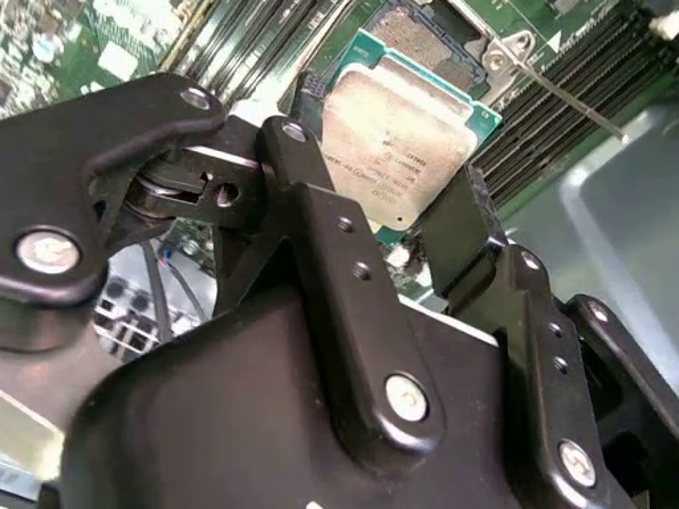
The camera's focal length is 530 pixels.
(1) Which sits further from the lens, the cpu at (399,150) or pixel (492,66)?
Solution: pixel (492,66)
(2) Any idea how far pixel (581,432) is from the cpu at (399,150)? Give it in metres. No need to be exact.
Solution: 0.09 metres
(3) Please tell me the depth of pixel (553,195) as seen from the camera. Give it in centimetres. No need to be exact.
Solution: 25 centimetres
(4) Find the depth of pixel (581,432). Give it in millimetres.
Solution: 79 millimetres
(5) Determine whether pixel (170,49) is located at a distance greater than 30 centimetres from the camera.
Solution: no
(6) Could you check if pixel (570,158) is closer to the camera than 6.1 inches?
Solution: no
